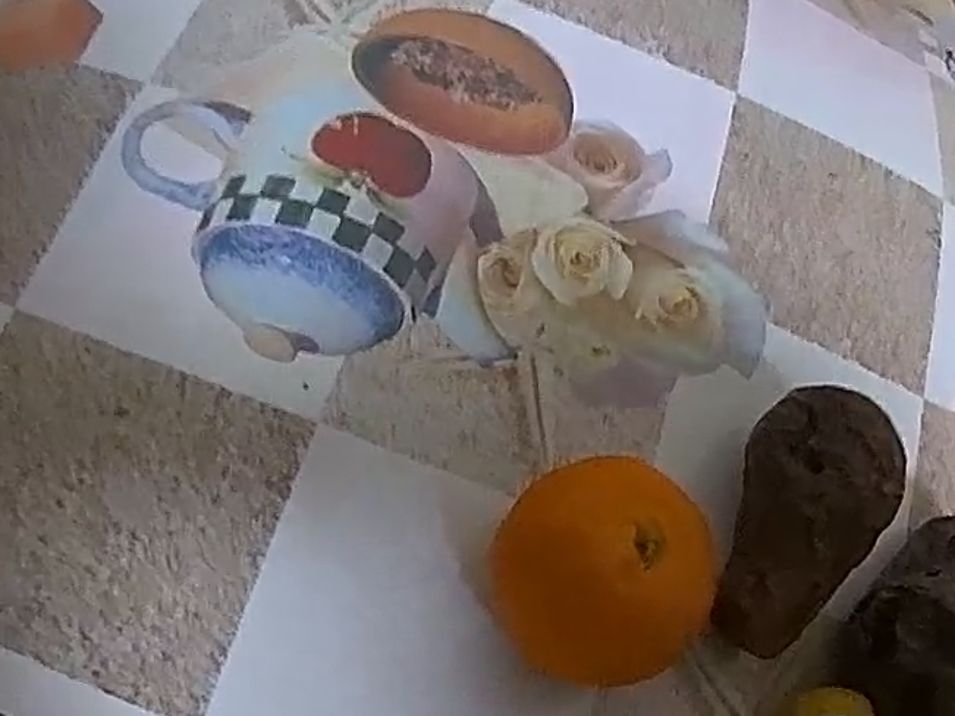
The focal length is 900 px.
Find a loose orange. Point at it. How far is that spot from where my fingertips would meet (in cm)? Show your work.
Where the fingertips would meet: at (398, 689), depth ≈ 13.1 cm
Loose orange: at (603, 568), depth ≈ 13.7 cm
Forward = object depth − fingertip depth = 13.7 − 13.1 = 0.6 cm
Right of the fingertips ≈ 3.2 cm
Down from the fingertips ≈ -1.7 cm
Distance = √(forward² + right² + down²) = √(0.6² + 3.2² + (-1.7)²) = 3.7 cm
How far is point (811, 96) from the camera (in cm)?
21.2
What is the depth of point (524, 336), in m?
0.18
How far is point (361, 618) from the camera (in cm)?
15.8
